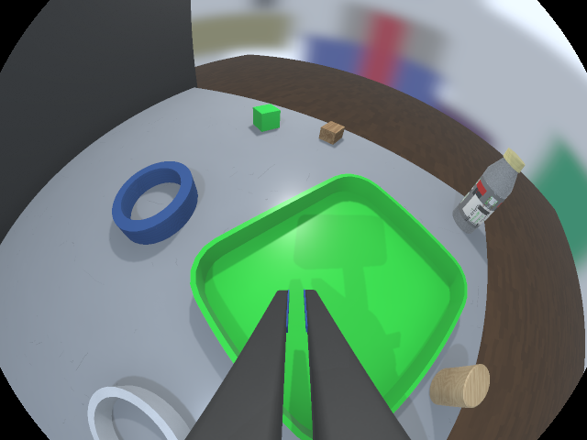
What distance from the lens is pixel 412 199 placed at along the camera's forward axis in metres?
0.239

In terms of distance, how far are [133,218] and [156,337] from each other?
0.136 metres

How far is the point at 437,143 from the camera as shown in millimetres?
1844

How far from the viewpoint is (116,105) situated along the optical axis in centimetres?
29.1

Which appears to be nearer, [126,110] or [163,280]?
[163,280]

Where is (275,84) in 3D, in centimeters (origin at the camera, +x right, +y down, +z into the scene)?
(-24.1, -182.0, 232.8)

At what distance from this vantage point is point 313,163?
259 millimetres

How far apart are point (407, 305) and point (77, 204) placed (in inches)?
17.35

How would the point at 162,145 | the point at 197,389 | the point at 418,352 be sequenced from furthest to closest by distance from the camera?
the point at 162,145
the point at 418,352
the point at 197,389

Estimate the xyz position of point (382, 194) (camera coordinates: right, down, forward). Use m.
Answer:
(0.095, -0.027, 0.202)

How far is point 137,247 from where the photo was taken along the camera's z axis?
0.164 m

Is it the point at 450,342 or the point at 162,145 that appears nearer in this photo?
the point at 450,342

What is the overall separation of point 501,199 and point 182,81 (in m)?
0.705

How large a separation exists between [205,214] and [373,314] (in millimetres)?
183

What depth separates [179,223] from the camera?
177 mm

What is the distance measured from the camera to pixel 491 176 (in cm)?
15.7

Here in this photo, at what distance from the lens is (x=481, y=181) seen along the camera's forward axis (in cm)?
17.5

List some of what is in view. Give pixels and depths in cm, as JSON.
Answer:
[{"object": "tray", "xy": [353, 274], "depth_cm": 16.8}, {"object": "cylinder", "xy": [452, 379], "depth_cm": 8.9}, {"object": "bottle", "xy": [488, 192], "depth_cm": 16.5}, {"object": "block", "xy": [331, 132], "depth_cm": 27.9}]
